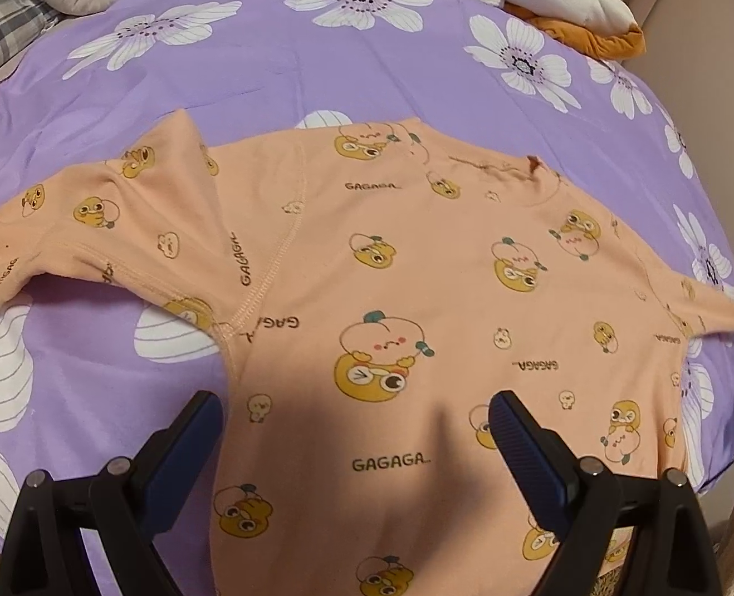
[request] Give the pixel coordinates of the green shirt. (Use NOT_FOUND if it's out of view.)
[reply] NOT_FOUND
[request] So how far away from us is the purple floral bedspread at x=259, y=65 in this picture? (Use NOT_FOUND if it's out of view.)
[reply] 267 mm
